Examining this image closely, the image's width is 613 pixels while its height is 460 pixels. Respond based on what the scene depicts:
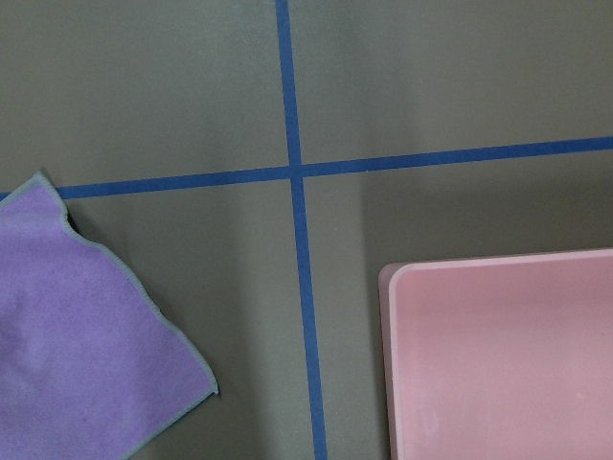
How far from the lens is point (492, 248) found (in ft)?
1.166

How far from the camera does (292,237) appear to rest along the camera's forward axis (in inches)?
14.05

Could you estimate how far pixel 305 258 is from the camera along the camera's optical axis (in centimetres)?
35.7

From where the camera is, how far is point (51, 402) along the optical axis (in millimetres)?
337

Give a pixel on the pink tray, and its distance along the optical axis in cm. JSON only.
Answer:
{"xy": [499, 356], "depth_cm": 35.3}

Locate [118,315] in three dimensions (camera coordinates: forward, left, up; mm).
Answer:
(355, 152, -70)

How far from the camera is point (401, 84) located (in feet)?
1.167

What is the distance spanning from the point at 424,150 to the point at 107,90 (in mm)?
260

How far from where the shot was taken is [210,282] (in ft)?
1.172

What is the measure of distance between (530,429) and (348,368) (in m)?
0.153

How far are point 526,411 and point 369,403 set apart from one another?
12.5cm

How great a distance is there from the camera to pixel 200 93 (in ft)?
1.169

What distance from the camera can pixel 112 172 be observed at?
357mm

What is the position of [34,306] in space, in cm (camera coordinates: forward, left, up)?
(35.3, 21.9, -6.2)

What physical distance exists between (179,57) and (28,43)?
0.124 meters
